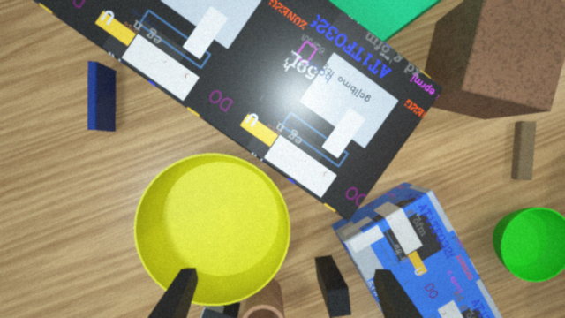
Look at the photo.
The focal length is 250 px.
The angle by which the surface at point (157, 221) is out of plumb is 22°.
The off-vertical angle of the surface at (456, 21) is 0°.
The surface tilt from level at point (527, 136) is 0°.
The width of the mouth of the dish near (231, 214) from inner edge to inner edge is 11.9 cm.
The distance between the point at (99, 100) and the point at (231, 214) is 14.1 cm.
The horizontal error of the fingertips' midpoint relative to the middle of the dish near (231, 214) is 5.4 cm.
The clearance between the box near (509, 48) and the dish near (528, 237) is 8.4 cm.
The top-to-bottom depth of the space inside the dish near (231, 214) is 3.0 cm.
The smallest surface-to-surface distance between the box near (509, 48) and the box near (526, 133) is 2.9 cm.
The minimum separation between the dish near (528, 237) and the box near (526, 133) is 2.4 cm.
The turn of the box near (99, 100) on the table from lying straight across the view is 87°.
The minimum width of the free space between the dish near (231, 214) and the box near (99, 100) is 6.0 cm.
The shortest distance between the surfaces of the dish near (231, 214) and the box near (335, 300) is 3.2 cm.
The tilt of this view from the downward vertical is 3°.
